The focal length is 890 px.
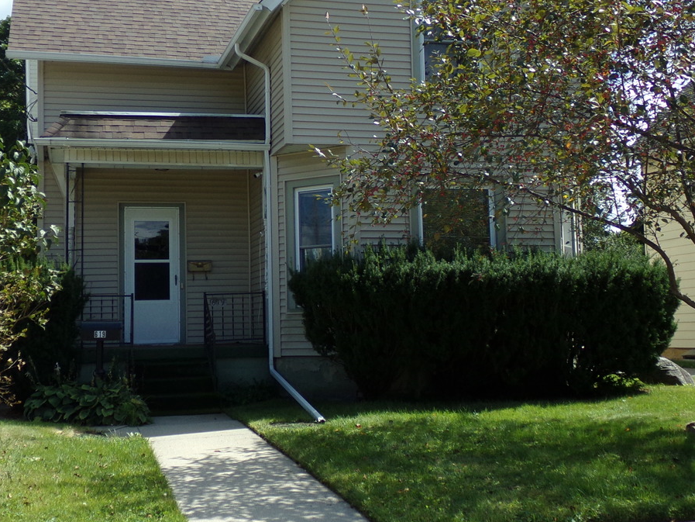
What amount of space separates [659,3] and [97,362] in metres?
8.55

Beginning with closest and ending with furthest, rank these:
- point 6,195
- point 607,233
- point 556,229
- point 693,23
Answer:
point 6,195 < point 693,23 < point 607,233 < point 556,229

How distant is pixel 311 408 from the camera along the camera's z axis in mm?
10793

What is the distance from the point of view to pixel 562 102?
847cm

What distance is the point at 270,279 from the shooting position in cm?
1280

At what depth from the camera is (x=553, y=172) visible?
29.0ft

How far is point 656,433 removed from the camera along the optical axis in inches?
355

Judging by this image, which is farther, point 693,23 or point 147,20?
point 147,20

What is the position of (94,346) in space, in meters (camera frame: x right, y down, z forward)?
(-3.87, 1.30, 13.44)

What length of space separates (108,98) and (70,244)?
2701mm

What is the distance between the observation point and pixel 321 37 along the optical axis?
1270 cm

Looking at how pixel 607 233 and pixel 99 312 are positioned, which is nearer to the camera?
pixel 607 233

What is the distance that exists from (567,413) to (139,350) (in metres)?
6.27

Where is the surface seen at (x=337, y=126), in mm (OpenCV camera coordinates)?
(-148, -1929, 12653)

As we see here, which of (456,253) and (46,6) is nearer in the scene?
(456,253)

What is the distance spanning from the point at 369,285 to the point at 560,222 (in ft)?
12.7

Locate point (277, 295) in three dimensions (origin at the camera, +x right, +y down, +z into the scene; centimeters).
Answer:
(-102, 50, 1291)

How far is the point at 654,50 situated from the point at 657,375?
657cm

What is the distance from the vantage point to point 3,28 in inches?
1295

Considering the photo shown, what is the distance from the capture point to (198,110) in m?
15.1

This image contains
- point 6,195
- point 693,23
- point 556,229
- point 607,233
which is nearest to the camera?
point 6,195

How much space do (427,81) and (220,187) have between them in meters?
6.10

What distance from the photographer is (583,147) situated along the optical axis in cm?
804
